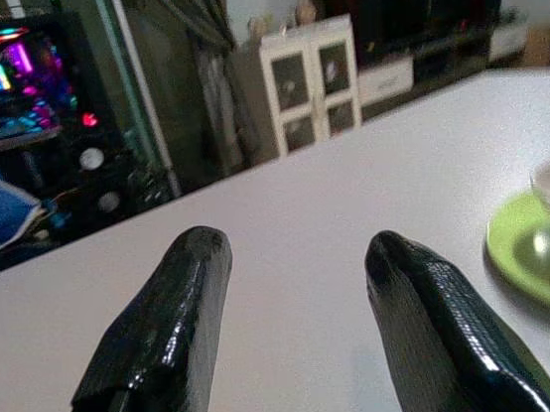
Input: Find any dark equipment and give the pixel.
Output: (6, 98)
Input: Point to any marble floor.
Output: No marble floor in view.
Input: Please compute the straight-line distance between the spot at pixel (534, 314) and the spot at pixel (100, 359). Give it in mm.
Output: 309
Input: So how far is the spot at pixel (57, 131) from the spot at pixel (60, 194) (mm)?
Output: 145
